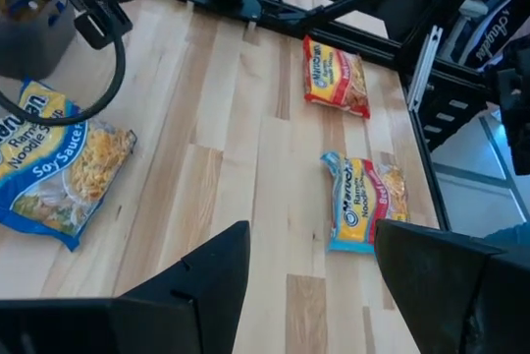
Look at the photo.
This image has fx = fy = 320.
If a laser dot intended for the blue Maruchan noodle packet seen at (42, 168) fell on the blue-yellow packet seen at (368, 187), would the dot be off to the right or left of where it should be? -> right
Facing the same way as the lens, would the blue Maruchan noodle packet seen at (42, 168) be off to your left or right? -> left
